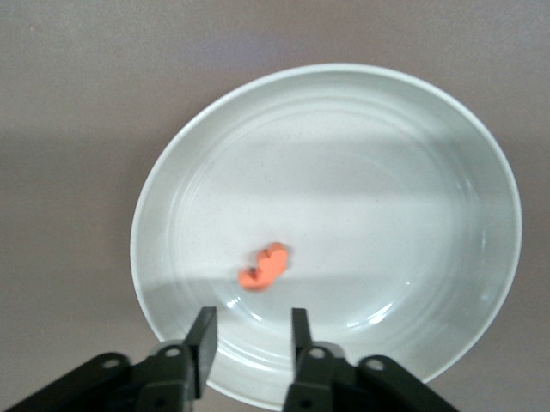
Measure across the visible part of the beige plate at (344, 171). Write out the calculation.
Actual size ~ 19.3 cm
Edges: (131, 269), (518, 195)
Size in the image = sqrt((518 - 131)**2 + (269 - 195)**2) = 394 px
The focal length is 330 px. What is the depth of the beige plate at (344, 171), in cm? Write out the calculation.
Distance from the camera = focal length * actual size / size in the image = 330 * 19.3 / 394 = 16.2 cm
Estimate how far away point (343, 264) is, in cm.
19.2
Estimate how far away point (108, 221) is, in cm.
18.6
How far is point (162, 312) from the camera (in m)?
0.182
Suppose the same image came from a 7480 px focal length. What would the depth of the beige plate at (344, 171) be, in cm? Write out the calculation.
Distance from the camera = focal length * actual size / size in the image = 7480 * 19.3 / 394 = 366.4 cm
